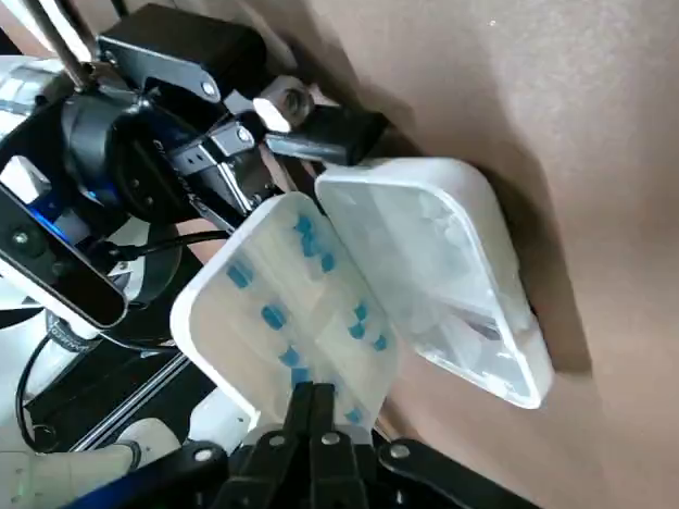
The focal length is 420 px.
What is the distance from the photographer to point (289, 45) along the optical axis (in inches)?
5.88

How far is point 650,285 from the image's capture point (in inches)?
4.09

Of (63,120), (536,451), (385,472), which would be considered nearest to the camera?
(385,472)

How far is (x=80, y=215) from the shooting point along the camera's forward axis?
213mm

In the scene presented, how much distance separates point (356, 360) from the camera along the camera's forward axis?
19.6 centimetres

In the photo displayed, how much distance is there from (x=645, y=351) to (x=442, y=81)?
0.097 meters

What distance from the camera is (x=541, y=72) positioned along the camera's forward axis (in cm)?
8.8

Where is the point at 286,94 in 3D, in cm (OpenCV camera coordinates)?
(-1.8, -5.3, 13.8)

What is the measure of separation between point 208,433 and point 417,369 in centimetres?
58.6

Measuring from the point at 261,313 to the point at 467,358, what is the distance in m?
0.088

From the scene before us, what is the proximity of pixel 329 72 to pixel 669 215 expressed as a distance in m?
0.106

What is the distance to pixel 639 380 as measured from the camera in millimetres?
132

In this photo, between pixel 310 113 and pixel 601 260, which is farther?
pixel 310 113

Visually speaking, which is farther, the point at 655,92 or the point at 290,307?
the point at 290,307

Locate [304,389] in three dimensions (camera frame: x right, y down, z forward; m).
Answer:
(-0.012, 0.045, 0.141)

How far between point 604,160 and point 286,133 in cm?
9.6

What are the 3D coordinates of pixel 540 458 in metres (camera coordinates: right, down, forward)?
(0.118, 0.120, 0.245)

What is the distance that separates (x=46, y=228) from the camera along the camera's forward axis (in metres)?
0.188

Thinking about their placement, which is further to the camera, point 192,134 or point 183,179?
point 183,179

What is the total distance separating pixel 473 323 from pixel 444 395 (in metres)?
0.168

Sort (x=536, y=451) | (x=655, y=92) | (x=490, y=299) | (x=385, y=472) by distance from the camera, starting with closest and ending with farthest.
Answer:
(x=655, y=92) → (x=385, y=472) → (x=490, y=299) → (x=536, y=451)

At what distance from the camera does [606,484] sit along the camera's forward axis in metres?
0.201

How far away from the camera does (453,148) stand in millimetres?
123
